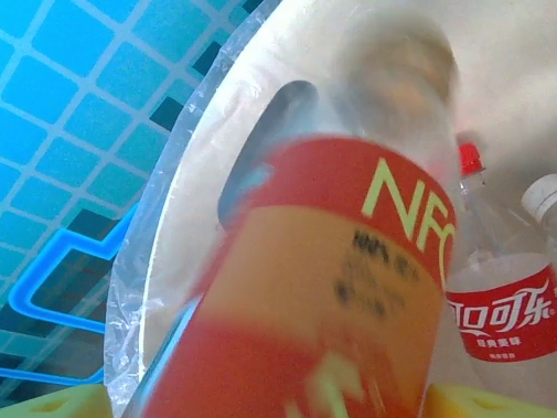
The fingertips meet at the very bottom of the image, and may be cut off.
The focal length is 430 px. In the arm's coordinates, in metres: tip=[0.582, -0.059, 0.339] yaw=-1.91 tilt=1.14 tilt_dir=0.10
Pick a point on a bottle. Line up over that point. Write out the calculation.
Bottle: pixel (512, 312)
Where the gripper would land: (266, 405)
Error right in the image ≈ 0.012 m
Error up in the image ≈ 0.068 m
Image right, in the arm's axes = (cos(yaw), sin(yaw)) = (cos(-1.91), sin(-1.91)) = (-0.333, -0.943)
Image up, in the arm's axes = (-sin(yaw), cos(yaw)) = (0.943, -0.333)
Move = error right · image right + error up · image up = 0.012 · (-0.333, -0.943) + 0.068 · (0.943, -0.333) = (0.060, -0.034) m
Goal = tip + move = (0.582, -0.059) + (0.060, -0.034) = (0.642, -0.093) m
Distance to move = √(0.060² + (-0.034)²) = 0.069 m
Lined up before moving (within 0.02 m)? 0.069 ≥ 0.02, so no
